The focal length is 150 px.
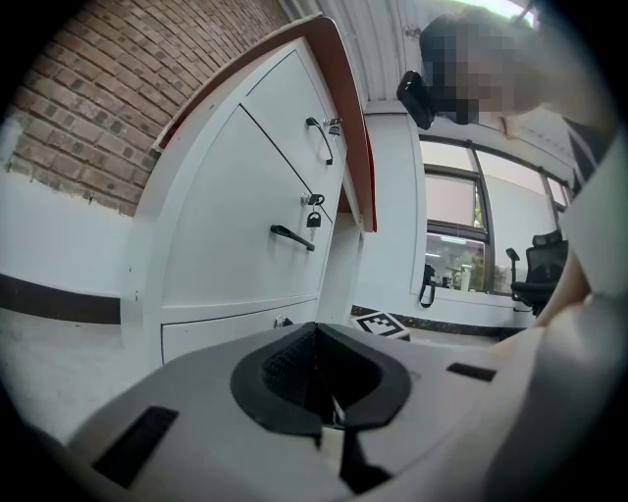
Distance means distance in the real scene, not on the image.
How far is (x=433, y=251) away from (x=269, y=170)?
6.031ft

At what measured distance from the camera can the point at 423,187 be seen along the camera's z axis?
1253 mm

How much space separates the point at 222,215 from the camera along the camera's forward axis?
10.9 centimetres

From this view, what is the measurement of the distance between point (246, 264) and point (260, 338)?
0.265ft

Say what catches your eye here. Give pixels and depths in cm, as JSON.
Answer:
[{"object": "cabinet", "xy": [235, 225], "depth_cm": 12.3}]

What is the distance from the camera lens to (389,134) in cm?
150.5

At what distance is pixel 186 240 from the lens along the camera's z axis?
0.086m

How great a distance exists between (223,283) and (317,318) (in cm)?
80.9

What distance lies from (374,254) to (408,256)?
315mm

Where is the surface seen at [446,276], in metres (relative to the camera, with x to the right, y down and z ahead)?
(1.281, 0.237, 1.116)

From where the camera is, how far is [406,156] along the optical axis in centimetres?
137.2

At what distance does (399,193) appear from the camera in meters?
1.333

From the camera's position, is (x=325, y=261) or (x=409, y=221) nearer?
(x=325, y=261)

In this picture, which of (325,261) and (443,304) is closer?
(325,261)

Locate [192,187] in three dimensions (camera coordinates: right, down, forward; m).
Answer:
(-0.083, -0.044, 0.083)

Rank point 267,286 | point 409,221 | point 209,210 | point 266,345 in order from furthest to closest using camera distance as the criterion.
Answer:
1. point 409,221
2. point 267,286
3. point 209,210
4. point 266,345

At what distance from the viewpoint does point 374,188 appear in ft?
1.913

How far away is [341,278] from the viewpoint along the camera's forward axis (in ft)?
2.704
